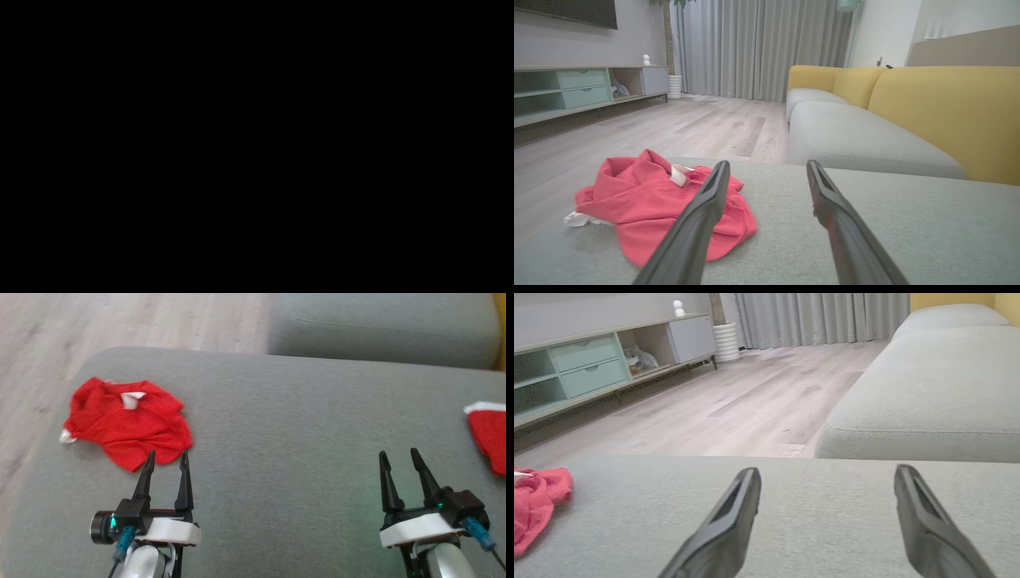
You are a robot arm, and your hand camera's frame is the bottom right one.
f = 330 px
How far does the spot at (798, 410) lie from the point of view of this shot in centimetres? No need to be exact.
Approximately 177 cm.
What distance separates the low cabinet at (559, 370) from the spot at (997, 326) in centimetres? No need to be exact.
Around 222 cm, point to point.
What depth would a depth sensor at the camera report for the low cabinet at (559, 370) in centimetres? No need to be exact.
205 cm from the camera.
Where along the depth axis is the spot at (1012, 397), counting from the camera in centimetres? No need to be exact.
The camera is 53 cm from the spot at (1012, 397).
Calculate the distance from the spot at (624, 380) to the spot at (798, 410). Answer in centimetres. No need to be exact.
I'd say 128 cm.
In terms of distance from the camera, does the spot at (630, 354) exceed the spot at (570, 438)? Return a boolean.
True
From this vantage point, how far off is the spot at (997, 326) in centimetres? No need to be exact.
Depth: 122 cm.
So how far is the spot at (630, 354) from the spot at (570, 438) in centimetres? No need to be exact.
91 cm
